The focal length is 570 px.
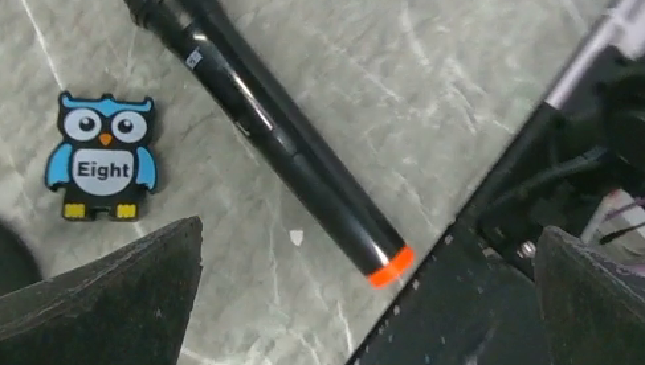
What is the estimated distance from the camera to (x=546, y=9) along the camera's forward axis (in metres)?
0.433

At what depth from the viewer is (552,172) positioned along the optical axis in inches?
15.04

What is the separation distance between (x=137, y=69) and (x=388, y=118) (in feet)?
0.524

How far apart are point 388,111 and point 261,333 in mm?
164

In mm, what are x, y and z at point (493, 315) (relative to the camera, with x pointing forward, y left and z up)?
(374, -115, -89)

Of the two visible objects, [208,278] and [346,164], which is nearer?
[208,278]

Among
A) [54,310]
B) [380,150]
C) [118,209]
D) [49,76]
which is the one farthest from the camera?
[380,150]

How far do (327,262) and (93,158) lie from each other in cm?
14.5

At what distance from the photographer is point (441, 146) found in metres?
0.391

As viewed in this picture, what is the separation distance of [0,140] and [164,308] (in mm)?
248

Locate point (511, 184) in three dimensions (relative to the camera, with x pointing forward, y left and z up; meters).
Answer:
(0.391, -0.134, -0.001)

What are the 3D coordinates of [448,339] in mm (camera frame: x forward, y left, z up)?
(365, -82, -101)

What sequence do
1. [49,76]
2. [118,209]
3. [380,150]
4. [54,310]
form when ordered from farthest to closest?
[380,150], [49,76], [118,209], [54,310]

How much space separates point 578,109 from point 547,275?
13.04 inches

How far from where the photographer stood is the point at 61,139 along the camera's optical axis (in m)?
0.336

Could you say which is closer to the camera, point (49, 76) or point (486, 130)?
point (49, 76)

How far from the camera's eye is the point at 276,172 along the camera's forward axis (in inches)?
14.20

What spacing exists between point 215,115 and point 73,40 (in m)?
0.090

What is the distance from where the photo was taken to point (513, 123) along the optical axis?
408 mm

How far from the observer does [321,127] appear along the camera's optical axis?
14.66 inches

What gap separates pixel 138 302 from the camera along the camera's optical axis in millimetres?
118

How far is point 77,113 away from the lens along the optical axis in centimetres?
32.3

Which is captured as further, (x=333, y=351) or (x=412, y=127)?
(x=412, y=127)
